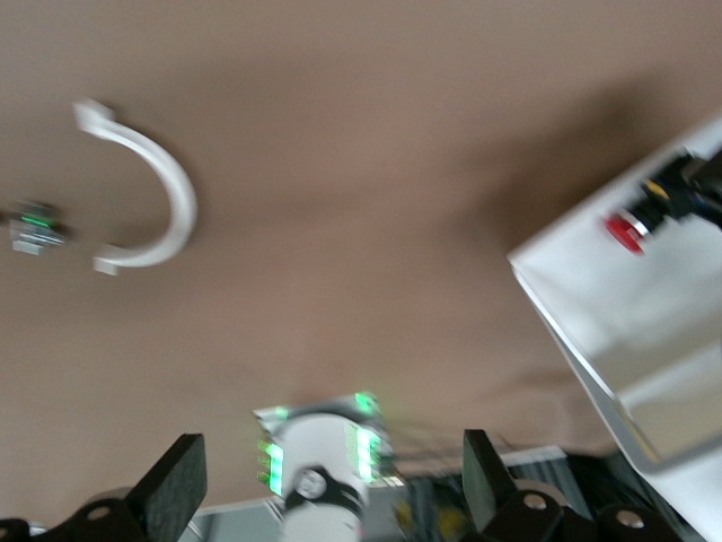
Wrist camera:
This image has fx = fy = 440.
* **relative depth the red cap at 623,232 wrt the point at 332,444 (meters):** -0.323
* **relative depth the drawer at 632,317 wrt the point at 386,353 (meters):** -0.225
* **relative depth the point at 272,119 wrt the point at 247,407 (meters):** -0.257
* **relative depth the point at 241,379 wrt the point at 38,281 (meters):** 0.121
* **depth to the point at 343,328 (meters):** 0.613
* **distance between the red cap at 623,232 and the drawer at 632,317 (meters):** 0.109
